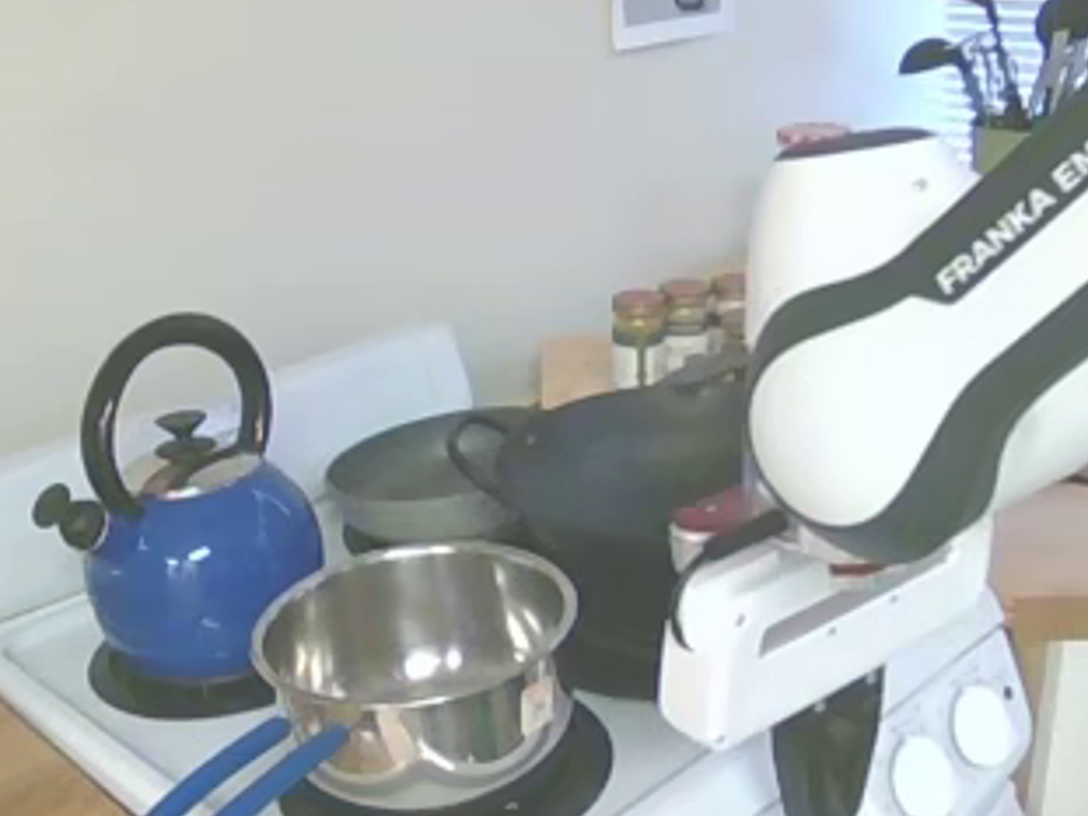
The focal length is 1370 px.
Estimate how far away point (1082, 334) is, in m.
0.402
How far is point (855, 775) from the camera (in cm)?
68.1
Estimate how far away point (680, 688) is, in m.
0.601
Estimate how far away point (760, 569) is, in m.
0.597
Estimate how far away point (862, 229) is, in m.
0.547
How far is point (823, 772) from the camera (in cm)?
66.4
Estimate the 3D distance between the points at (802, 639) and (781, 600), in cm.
2.9
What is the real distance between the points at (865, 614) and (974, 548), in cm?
8.1
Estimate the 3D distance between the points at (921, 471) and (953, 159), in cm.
16.8
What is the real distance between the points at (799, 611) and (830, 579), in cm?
2.0
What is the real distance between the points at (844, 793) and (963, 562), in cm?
13.0
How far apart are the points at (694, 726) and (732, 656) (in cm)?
3.8
